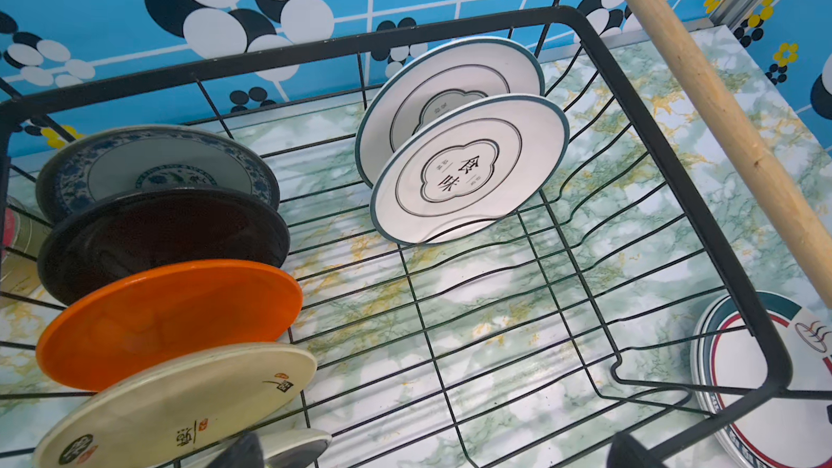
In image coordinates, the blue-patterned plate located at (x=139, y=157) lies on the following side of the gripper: left.
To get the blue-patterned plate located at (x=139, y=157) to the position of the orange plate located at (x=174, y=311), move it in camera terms 1.1 in right, 4.0 in down and 0.2 in back.
